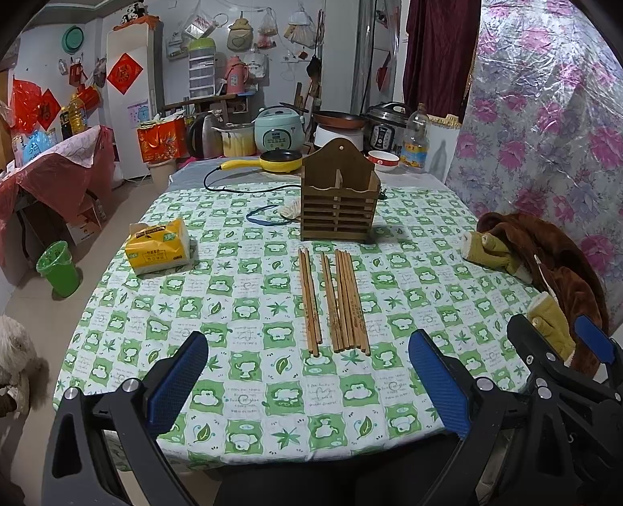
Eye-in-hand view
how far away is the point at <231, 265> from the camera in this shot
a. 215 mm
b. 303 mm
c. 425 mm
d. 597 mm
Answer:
c.
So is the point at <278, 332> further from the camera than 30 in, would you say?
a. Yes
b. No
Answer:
b.
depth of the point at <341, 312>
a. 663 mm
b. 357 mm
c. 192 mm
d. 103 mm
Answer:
b.
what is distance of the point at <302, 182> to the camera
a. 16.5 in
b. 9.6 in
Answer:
a.
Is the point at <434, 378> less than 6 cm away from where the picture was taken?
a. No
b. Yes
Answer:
a.
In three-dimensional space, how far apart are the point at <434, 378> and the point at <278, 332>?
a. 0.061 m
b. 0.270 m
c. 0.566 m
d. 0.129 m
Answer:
b.
